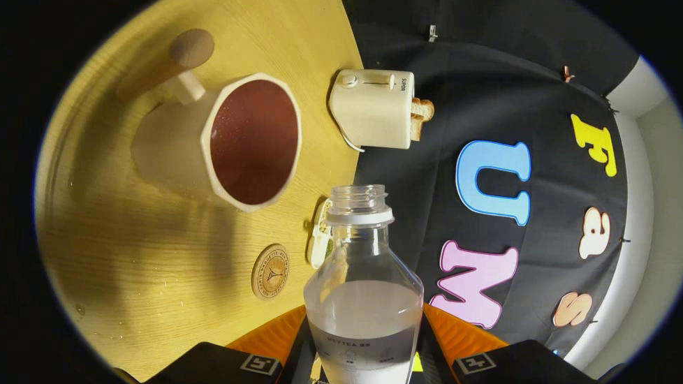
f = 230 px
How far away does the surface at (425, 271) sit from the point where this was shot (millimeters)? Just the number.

631

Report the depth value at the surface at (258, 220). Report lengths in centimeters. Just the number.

26.6

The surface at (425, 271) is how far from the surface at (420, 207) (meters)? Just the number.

0.233

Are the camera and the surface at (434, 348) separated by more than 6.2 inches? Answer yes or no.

no

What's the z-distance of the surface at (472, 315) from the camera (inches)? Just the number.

22.1

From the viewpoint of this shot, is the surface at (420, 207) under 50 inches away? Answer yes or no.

yes

